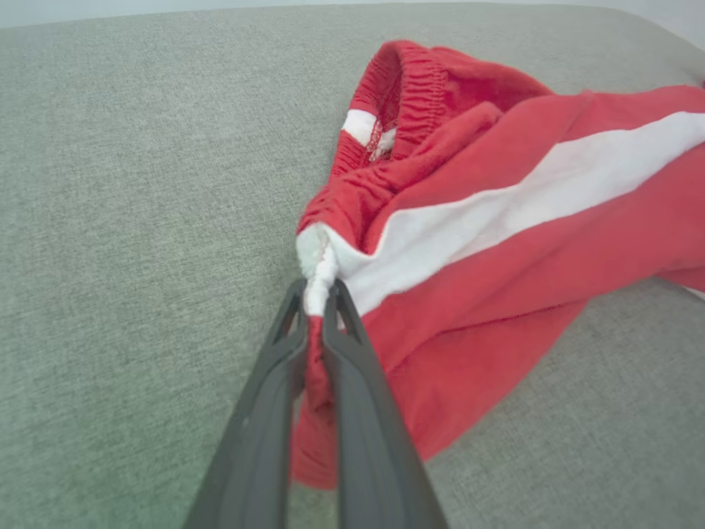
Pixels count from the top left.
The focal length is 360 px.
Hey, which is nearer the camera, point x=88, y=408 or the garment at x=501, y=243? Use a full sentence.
Between the garment at x=501, y=243 and point x=88, y=408, the nearer to the camera turns out to be point x=88, y=408.
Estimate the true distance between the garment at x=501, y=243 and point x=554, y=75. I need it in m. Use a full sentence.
The straight-line distance between the garment at x=501, y=243 and point x=554, y=75 is 0.239 meters.
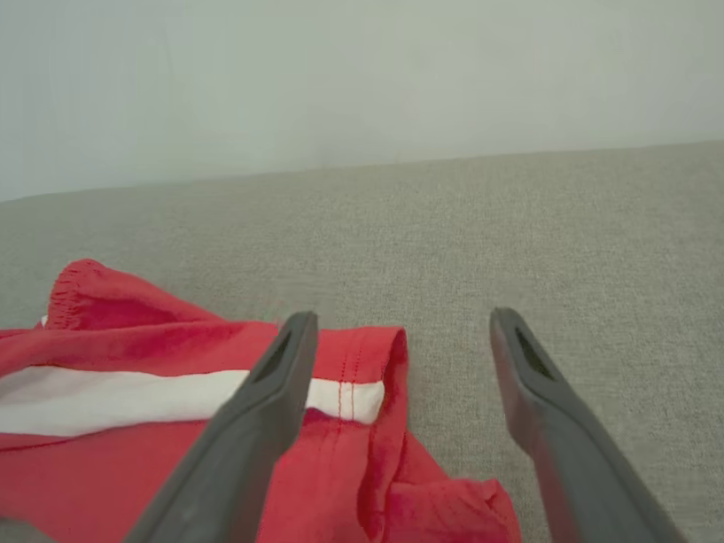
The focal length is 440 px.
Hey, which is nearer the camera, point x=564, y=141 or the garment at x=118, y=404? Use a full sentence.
Between the garment at x=118, y=404 and point x=564, y=141, the nearer to the camera turns out to be the garment at x=118, y=404.
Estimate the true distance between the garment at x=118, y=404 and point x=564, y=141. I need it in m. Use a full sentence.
The straight-line distance between the garment at x=118, y=404 and point x=564, y=141 is 0.525 meters.
